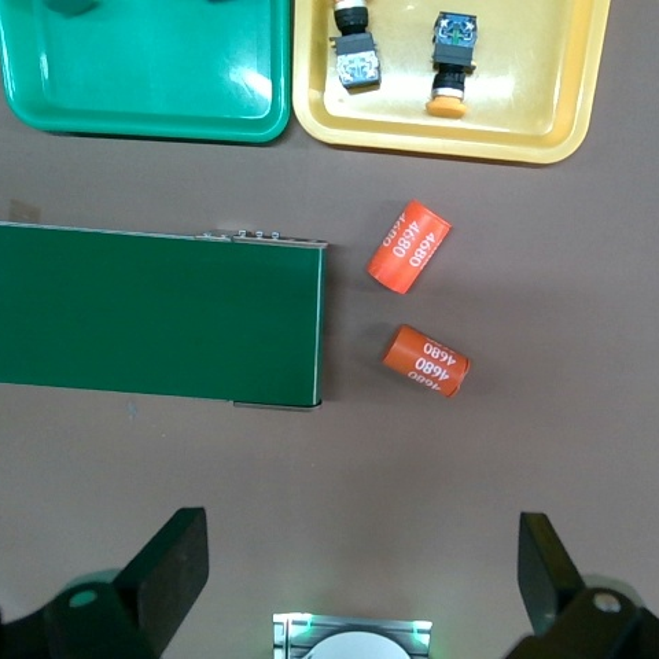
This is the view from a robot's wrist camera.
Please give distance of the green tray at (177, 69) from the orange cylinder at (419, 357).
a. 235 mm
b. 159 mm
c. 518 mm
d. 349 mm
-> d.
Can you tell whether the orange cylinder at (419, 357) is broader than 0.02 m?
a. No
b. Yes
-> b.
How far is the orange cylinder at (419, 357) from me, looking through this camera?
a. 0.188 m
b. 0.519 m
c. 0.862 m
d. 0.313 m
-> b.
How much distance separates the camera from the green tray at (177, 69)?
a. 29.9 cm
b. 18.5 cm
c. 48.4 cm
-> c.
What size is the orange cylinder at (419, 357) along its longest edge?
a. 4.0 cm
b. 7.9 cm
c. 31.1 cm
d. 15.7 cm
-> b.
